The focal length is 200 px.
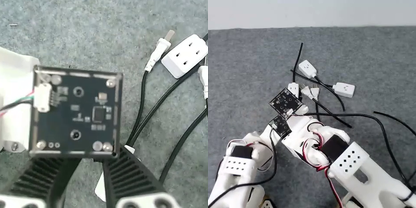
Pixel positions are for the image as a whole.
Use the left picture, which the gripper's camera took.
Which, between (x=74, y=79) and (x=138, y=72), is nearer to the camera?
(x=74, y=79)

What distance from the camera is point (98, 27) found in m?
0.252

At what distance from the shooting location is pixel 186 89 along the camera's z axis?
0.797 ft

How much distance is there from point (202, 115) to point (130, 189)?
0.587ft

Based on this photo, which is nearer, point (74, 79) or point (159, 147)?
point (74, 79)

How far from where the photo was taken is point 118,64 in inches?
9.64

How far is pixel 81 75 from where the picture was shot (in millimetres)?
87

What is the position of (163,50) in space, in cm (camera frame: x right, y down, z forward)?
(6.8, -6.1, 23.4)

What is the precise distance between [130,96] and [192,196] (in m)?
0.126

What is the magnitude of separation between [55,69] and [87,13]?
19.7 cm

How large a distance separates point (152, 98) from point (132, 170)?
15.6 cm

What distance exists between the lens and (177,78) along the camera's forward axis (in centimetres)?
24.4

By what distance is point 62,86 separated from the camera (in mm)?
86

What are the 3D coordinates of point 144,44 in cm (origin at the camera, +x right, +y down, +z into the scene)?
(4.9, -7.4, 25.1)

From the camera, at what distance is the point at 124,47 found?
0.818 feet

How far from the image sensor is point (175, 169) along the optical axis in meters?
0.225

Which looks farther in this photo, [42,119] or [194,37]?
[194,37]
